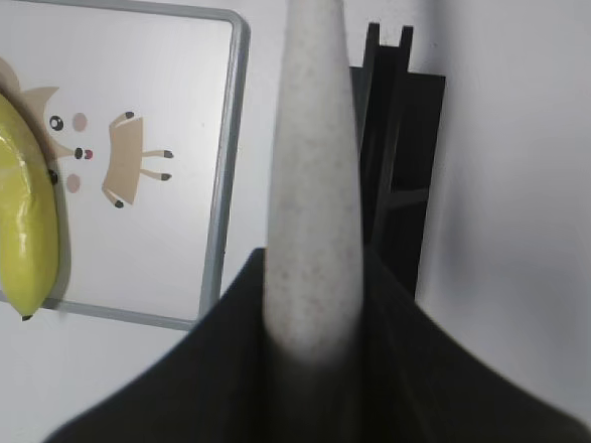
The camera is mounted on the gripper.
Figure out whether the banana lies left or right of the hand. Left
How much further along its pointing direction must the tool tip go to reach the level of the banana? 0.196 m
